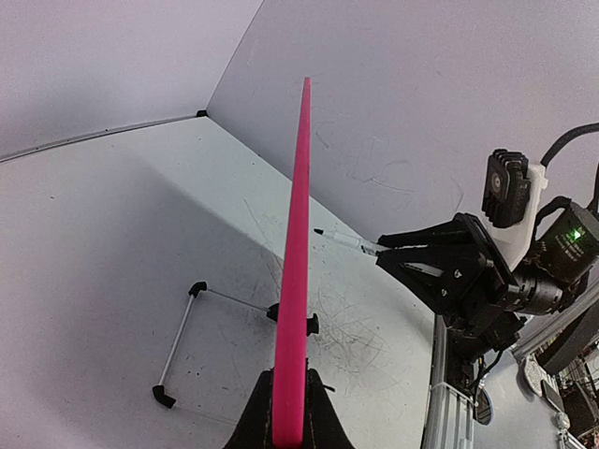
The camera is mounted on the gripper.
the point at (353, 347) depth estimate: 17 inches
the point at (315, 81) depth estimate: 26 inches
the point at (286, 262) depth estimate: 4 inches
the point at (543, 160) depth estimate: 7 inches
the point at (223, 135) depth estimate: 28 inches
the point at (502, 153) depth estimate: 8 inches
